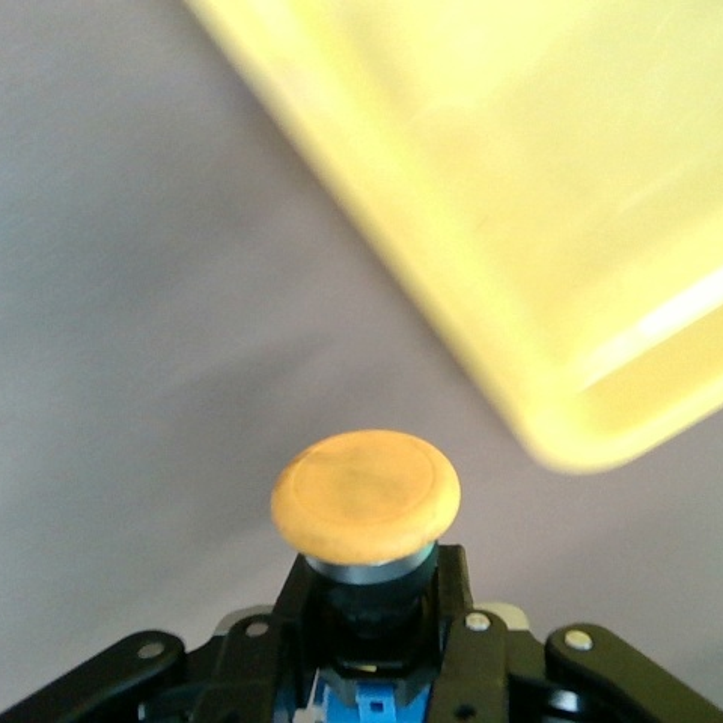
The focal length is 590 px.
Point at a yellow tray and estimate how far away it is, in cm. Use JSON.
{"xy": [631, 202], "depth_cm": 21.5}
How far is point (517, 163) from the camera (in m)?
0.198
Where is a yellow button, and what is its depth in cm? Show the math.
Pixel: (366, 496)
Opposite edges: (273, 497), (458, 497)
Size in pixels = 458 - 273 = 185 px
Real size ≈ 3.8 cm
Distance from the camera = focal length · real size / size in pixels = 590 · 3.8 / 185 = 12.1 cm
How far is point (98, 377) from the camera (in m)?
0.211
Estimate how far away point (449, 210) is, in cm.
20.2
